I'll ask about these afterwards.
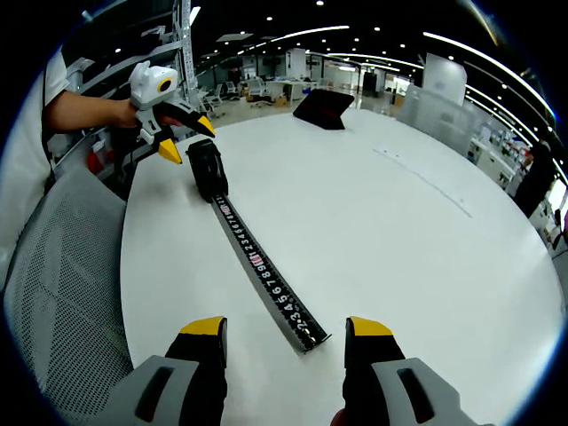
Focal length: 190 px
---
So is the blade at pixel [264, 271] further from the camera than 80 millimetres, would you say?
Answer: yes
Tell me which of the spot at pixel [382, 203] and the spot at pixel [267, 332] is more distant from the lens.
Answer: the spot at pixel [382, 203]
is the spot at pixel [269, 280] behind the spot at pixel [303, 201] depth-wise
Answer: no
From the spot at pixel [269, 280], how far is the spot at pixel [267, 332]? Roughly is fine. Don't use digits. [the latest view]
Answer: forty-nine millimetres
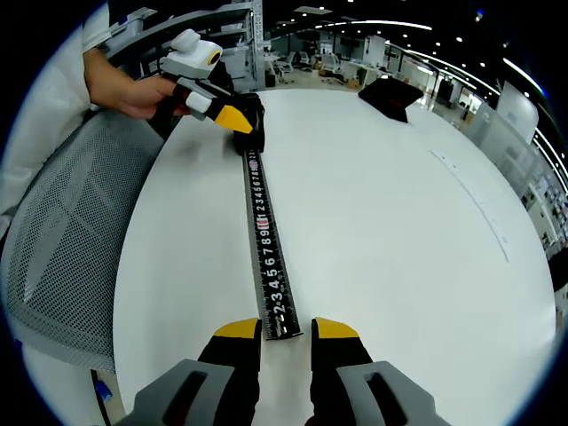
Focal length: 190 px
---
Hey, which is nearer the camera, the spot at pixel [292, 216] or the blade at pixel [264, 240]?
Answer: the blade at pixel [264, 240]
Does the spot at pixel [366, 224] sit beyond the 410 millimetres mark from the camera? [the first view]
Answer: no
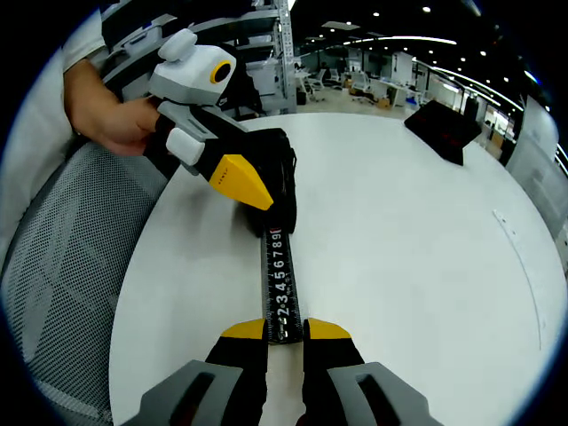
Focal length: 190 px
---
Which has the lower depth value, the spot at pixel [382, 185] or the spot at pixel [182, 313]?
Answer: the spot at pixel [182, 313]
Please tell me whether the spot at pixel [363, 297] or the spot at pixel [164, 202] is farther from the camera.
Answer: the spot at pixel [164, 202]
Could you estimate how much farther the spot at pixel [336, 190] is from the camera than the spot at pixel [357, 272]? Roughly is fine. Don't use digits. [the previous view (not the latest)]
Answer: fifty-nine millimetres
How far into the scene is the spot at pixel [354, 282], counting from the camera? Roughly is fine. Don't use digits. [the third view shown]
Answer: one hundred forty-four millimetres
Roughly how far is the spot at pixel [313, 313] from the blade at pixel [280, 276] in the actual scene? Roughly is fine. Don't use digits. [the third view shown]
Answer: thirty-nine millimetres
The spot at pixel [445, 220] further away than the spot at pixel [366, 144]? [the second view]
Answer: no
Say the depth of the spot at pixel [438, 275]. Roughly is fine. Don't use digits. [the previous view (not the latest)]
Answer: one hundred fifty-one millimetres
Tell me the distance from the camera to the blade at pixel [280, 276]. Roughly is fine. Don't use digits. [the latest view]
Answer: one hundred thirty-five millimetres
